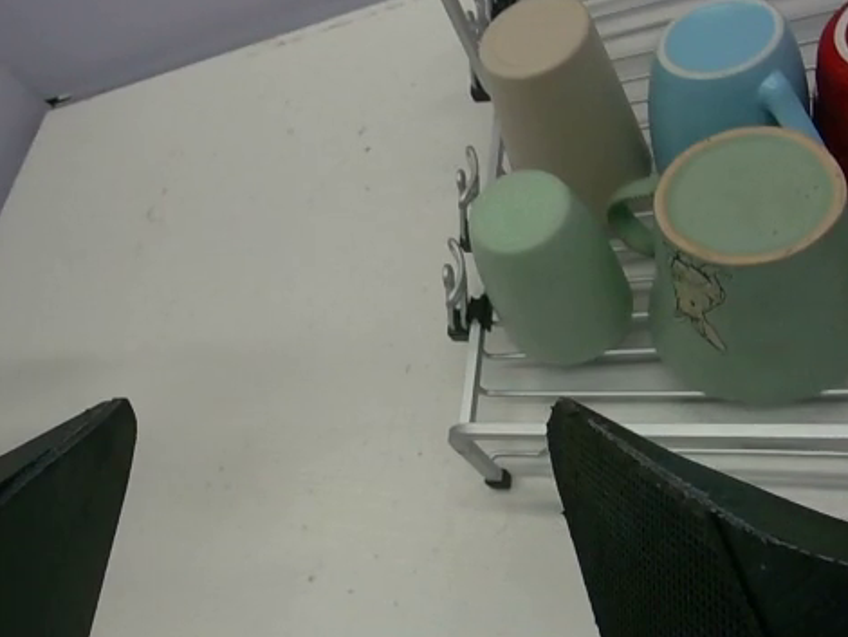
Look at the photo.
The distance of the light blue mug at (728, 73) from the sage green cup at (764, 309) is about 12 cm.
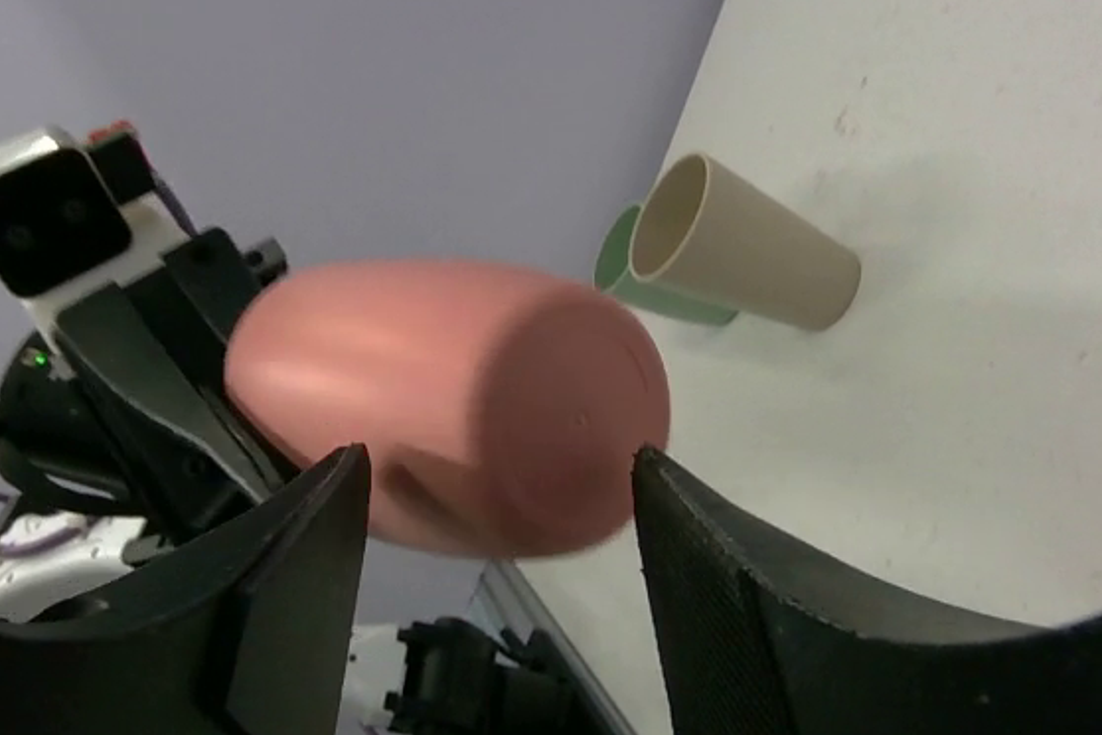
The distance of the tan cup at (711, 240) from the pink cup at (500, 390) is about 34 cm.
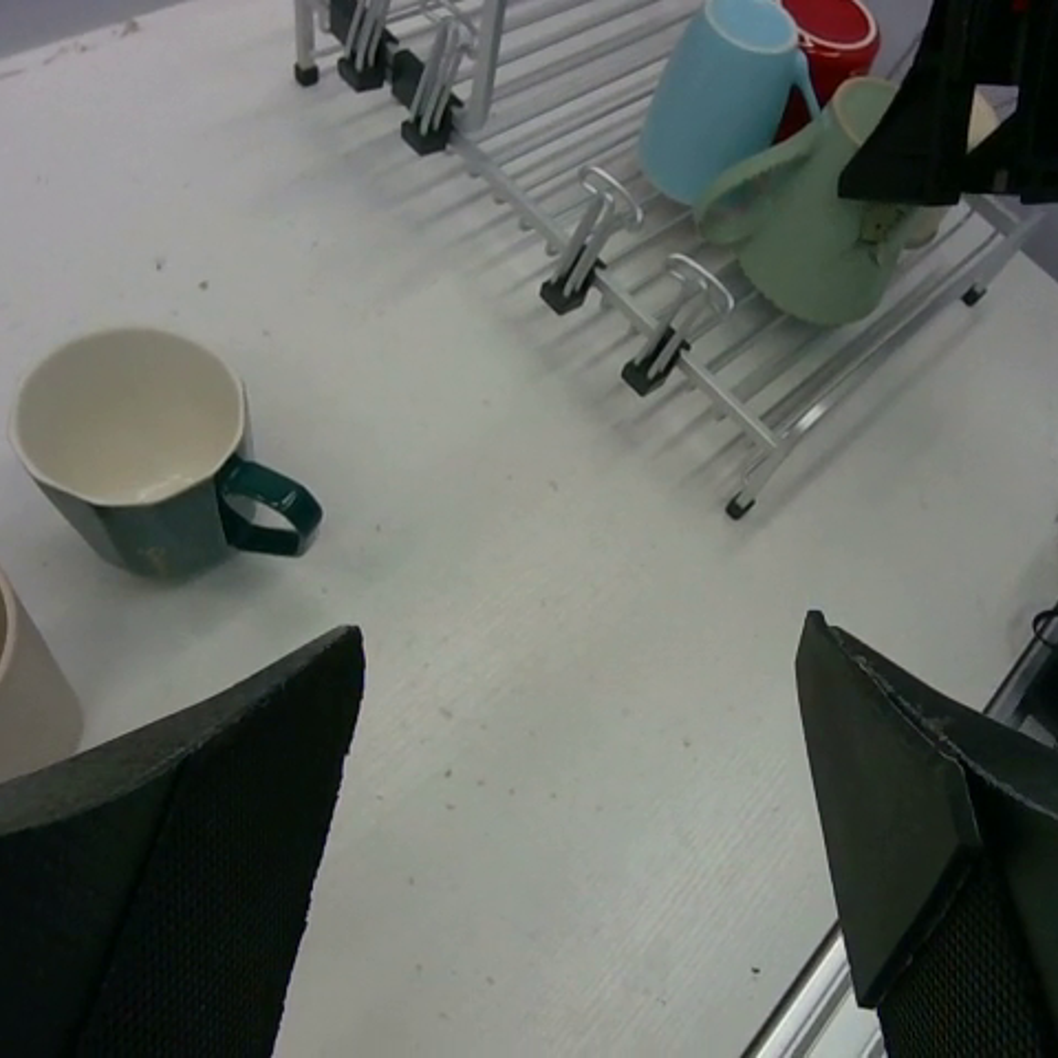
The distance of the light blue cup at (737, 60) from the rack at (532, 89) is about 21 cm.
